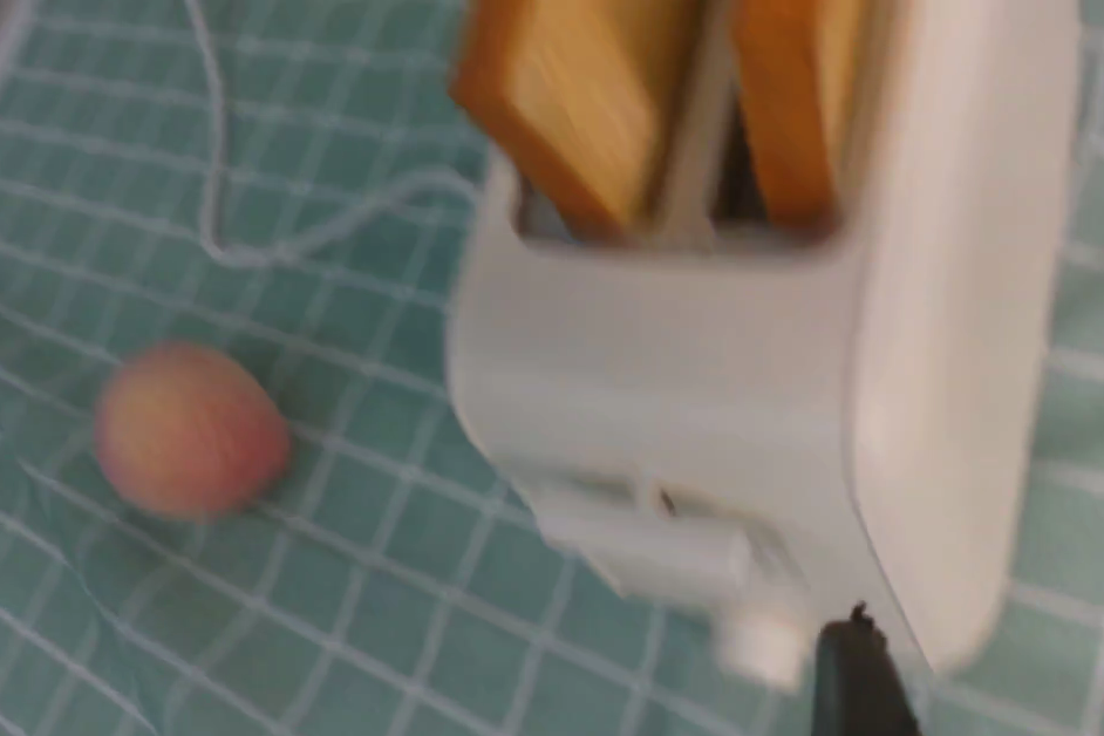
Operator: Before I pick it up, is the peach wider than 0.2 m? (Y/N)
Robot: N
